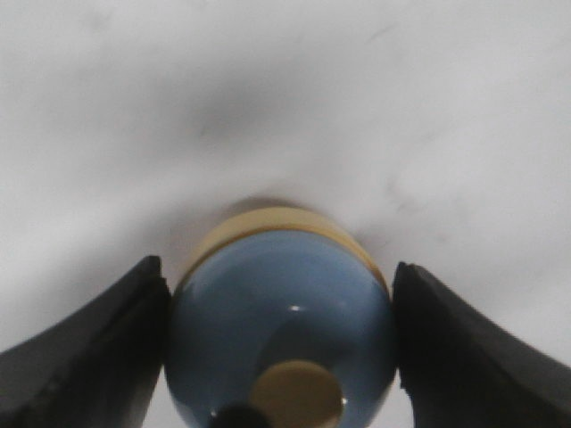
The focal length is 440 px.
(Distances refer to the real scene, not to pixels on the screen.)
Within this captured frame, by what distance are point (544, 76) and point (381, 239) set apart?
0.082 meters

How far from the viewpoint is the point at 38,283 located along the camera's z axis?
0.142 m

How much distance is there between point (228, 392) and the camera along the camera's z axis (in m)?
0.088

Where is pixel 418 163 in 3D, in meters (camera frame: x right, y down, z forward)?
(0.047, -0.011, 0.155)

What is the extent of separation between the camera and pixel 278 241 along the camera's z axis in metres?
0.100

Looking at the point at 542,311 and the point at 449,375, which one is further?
the point at 542,311

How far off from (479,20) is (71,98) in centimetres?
13.7

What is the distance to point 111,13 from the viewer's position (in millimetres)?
136

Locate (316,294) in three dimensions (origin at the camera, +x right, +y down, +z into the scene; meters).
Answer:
(0.006, 0.021, 0.091)

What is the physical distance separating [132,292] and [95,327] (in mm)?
15

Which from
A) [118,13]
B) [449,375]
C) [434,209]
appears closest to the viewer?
[449,375]

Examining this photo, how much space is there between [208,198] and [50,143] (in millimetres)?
51

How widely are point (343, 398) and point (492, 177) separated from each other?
0.362ft

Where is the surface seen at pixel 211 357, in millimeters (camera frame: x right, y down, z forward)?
(-15, 33, 90)

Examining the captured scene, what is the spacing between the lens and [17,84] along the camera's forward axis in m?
0.135

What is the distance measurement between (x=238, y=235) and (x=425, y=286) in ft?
0.151

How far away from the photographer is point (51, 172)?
0.139 m

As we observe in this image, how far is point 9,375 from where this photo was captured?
2.56 inches

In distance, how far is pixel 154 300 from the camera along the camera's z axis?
10.1cm

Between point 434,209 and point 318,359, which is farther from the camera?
point 434,209

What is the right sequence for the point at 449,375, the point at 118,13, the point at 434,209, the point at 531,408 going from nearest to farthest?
the point at 531,408 < the point at 449,375 < the point at 118,13 < the point at 434,209

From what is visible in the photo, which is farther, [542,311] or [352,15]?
[542,311]

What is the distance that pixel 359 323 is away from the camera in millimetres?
93
